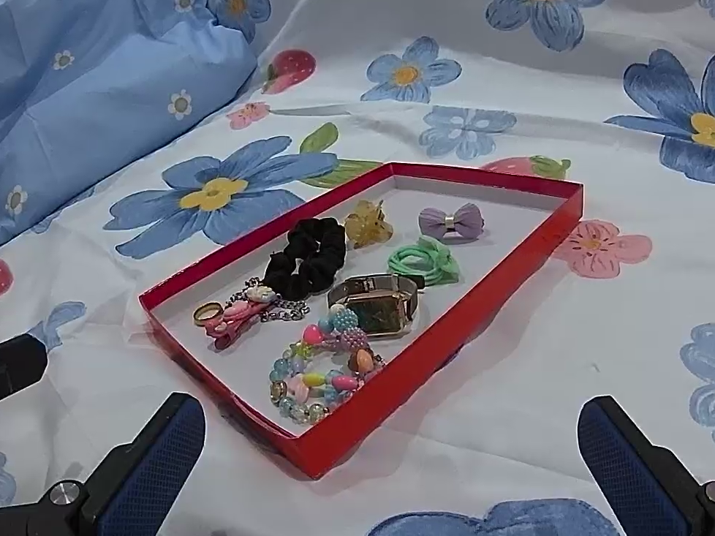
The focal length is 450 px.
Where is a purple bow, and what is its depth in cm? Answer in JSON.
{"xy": [466, 222], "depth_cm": 33.5}
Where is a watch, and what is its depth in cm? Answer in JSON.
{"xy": [384, 301], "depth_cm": 25.0}
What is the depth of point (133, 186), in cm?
54.9
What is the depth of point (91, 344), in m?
0.238
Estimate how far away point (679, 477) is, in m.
0.067
